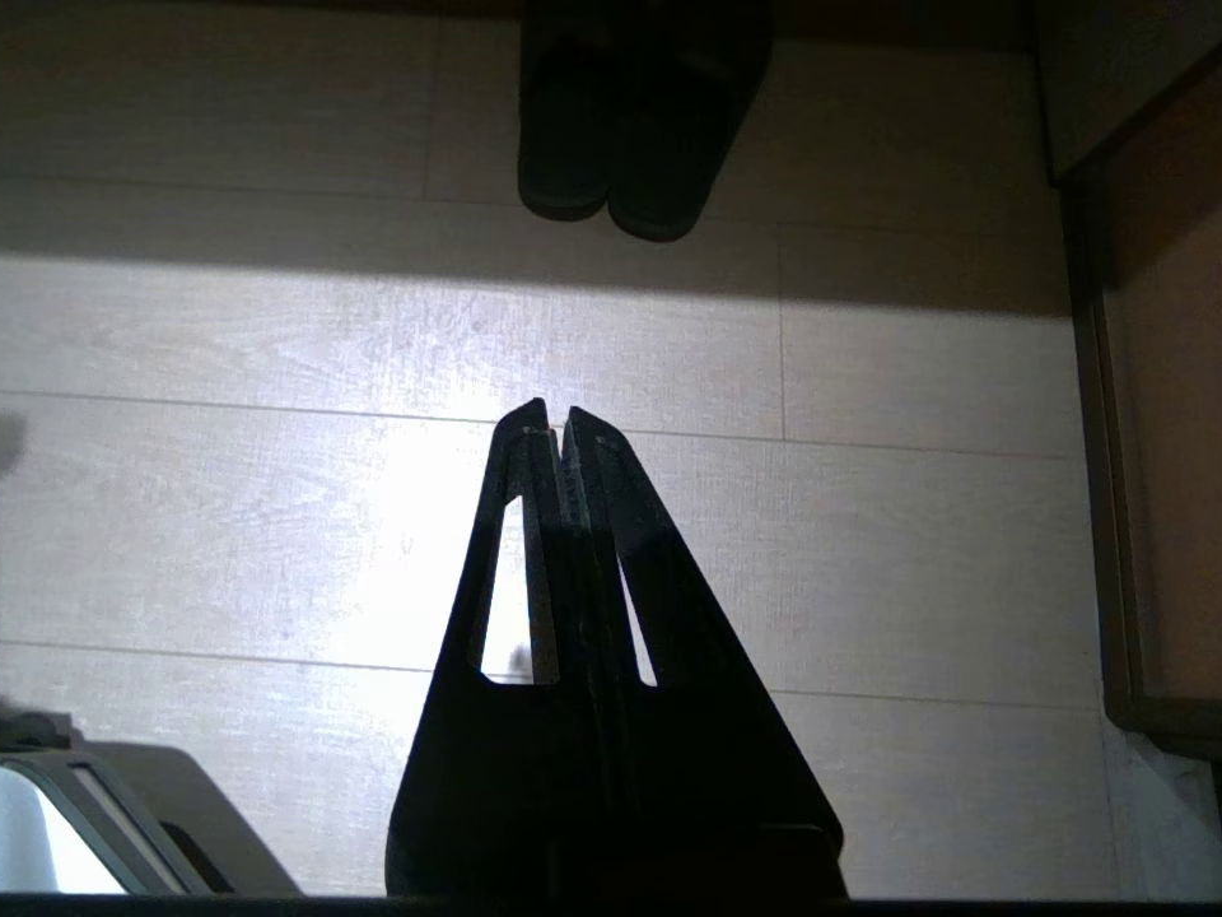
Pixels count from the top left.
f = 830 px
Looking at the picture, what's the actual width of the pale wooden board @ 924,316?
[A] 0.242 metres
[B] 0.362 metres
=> [A]
